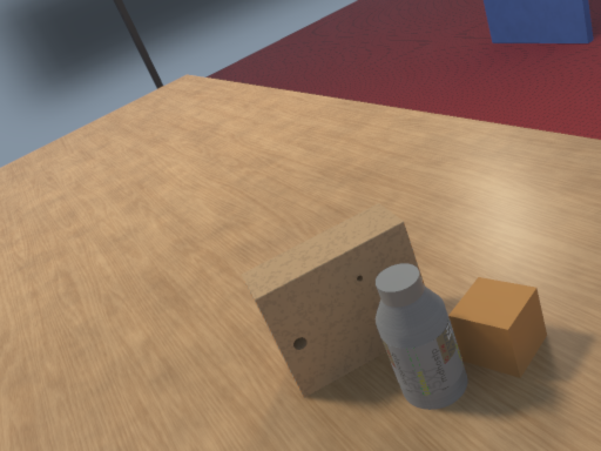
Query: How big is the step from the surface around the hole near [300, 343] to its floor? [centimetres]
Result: 1.3 centimetres
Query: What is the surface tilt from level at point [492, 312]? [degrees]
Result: 0 deg
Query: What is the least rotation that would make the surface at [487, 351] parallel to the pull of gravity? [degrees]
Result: 0 deg
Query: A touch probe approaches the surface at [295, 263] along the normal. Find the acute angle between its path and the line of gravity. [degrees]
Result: 0 deg
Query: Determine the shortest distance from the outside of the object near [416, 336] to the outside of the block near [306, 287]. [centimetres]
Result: 3.0 centimetres
